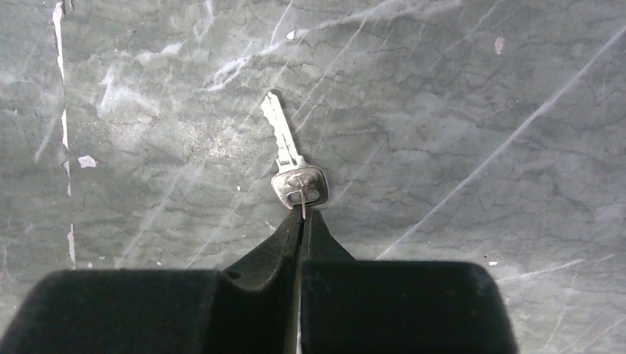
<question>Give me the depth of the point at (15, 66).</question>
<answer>12 centimeters</answer>
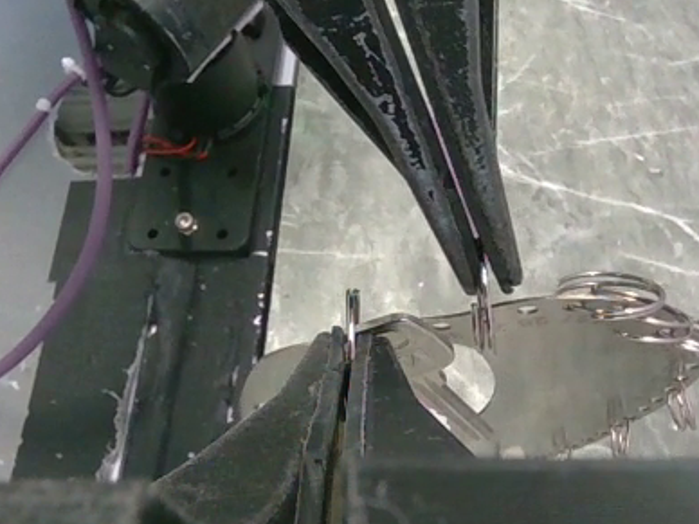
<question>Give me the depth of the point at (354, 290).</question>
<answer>41 centimeters</answer>
